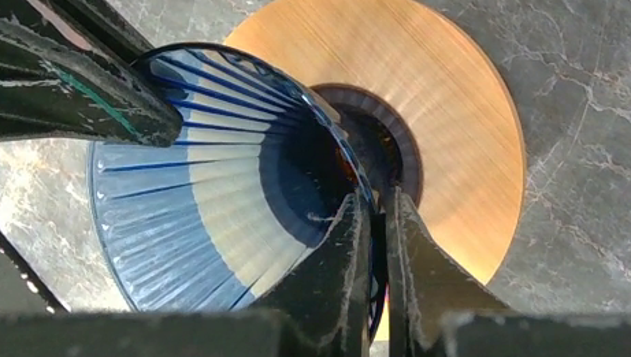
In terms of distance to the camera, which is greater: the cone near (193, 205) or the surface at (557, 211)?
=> The surface at (557, 211).
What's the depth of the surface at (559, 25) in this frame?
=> 24.2 cm.
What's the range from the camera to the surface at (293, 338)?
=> 3.9 cm.
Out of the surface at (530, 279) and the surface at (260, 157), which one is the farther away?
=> The surface at (530, 279).
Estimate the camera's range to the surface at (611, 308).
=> 25.8 cm.
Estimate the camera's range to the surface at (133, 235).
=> 18.5 cm.
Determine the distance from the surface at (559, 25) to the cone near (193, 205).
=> 16.9 cm.
